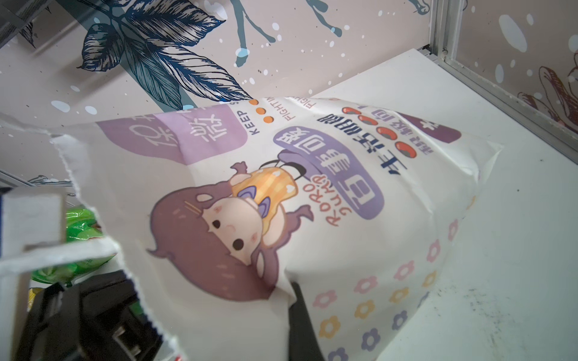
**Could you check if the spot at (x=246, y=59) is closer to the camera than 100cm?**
Yes

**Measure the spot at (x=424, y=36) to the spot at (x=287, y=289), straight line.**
576mm

